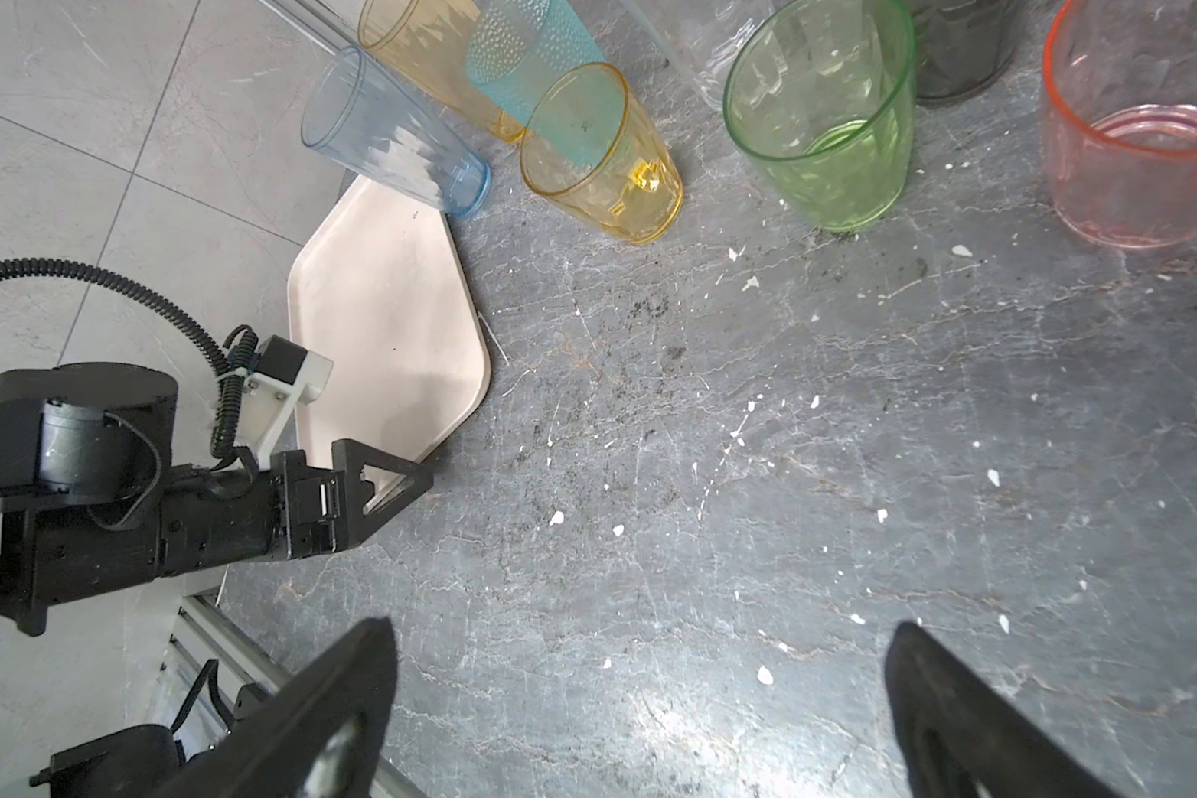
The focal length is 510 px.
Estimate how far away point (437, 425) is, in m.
0.451
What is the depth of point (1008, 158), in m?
0.260
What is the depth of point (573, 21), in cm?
33.4
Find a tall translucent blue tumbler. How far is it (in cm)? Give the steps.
Pixel: (373, 124)
Edge pixels: (379, 181), (423, 96)
Span in the image = √((423 - 379)² + (181 - 96)²) = 96 px
Real span ≈ 7.7 cm
Depth = focal length × real span / span in the image = 510 × 7.7 / 96 = 40.9 cm
